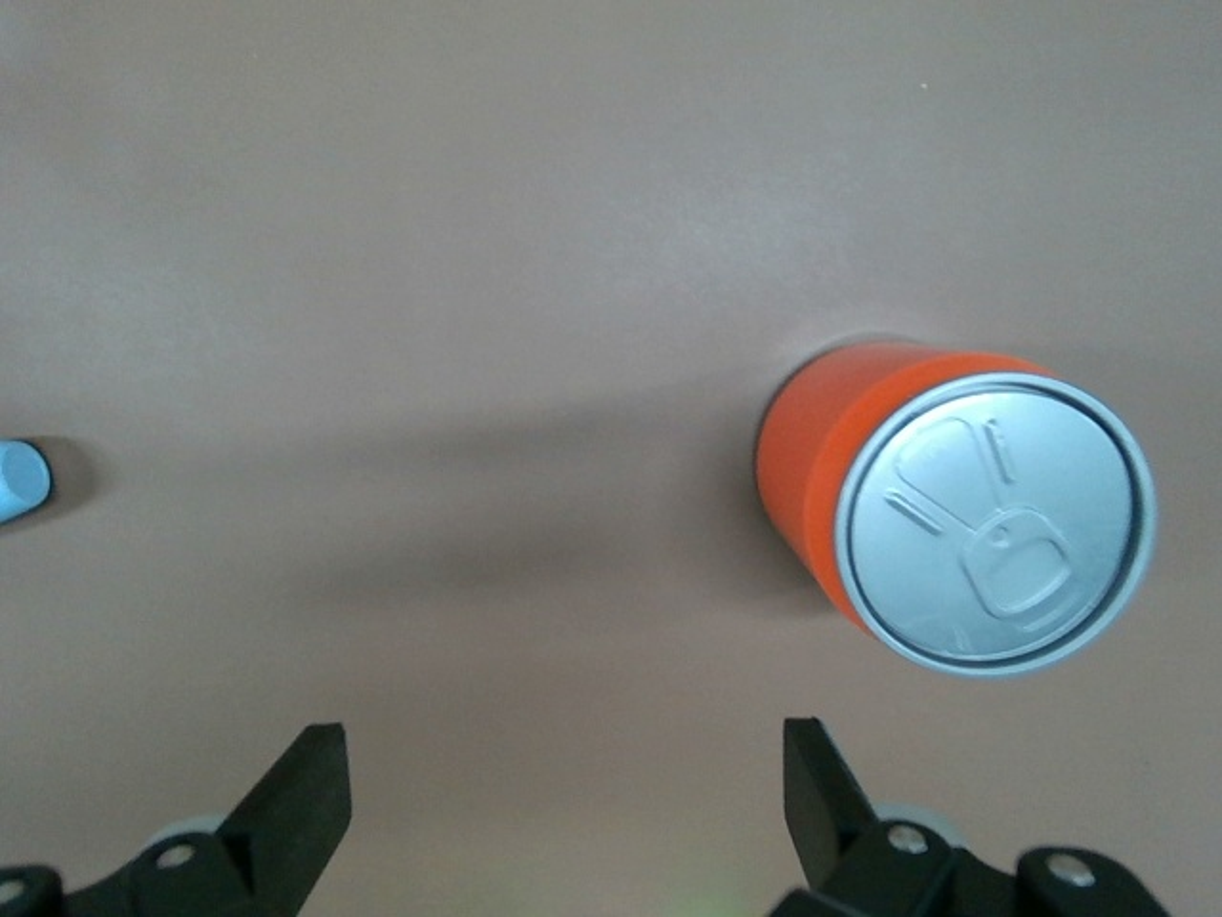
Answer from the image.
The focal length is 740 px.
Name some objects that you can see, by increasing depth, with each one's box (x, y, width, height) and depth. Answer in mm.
1. orange can: [756, 342, 401, 334]; 380 mm
2. light blue cylindrical object: [0, 441, 52, 82]; 569 mm

